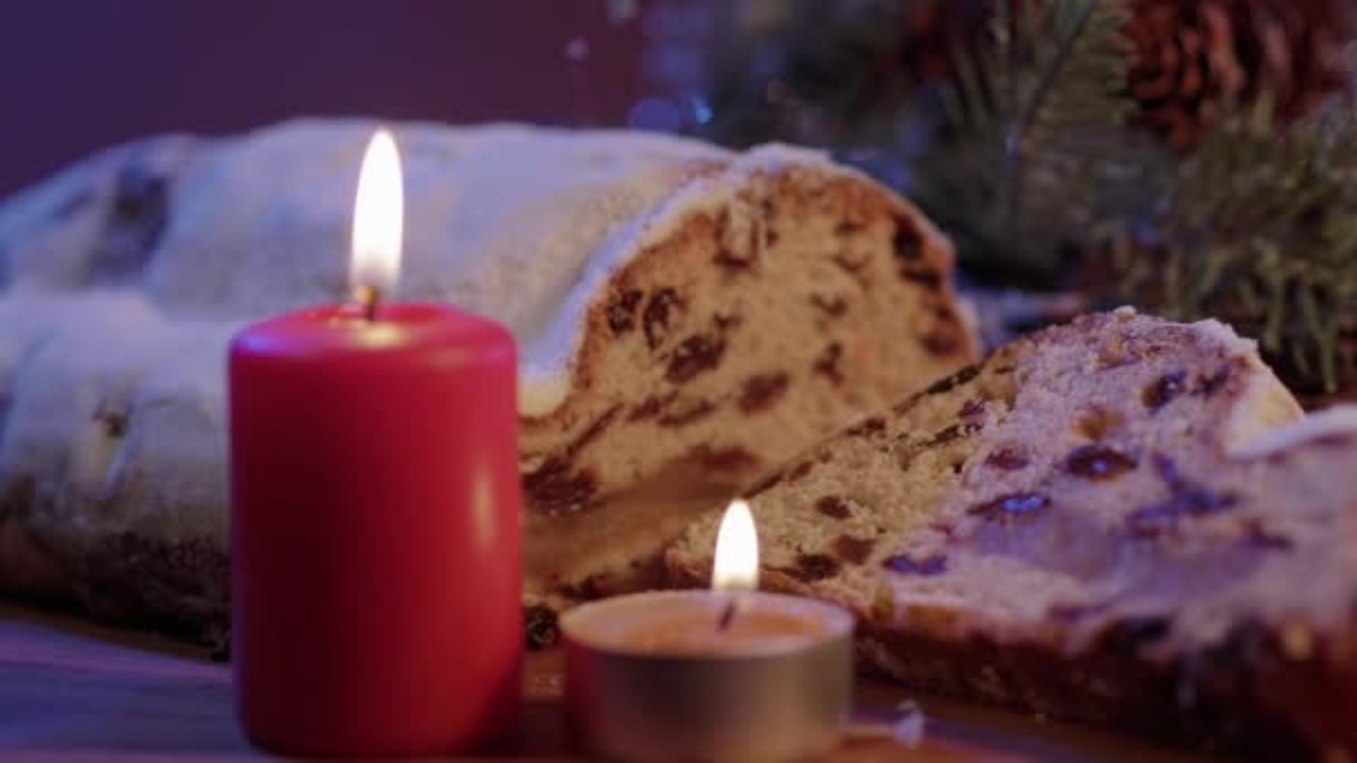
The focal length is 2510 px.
Camera-to-red pillar candle @ <373, 529> range?
33.0 cm
Camera-to-dried fruit piece @ <1012, 507> range?
37.1 cm
I'm about to grab the red pillar candle @ <373, 529>. How wide is it?
3.7 cm
What is the longest dimension of the dried fruit piece @ <1012, 507>?
1.2 cm
The red pillar candle @ <373, 529> — how long is it?
8.0 cm
